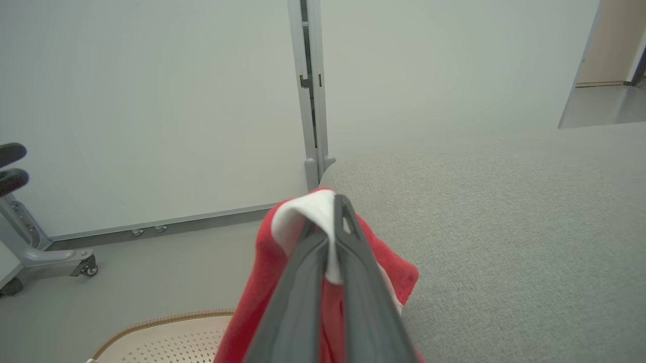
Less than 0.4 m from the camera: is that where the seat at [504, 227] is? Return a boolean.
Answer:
True
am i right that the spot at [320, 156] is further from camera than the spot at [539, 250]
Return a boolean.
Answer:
True
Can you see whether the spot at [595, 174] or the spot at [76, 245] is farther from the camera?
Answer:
The spot at [76, 245].
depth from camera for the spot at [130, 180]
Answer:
0.794 m.
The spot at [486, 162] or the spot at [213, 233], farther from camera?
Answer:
The spot at [213, 233].
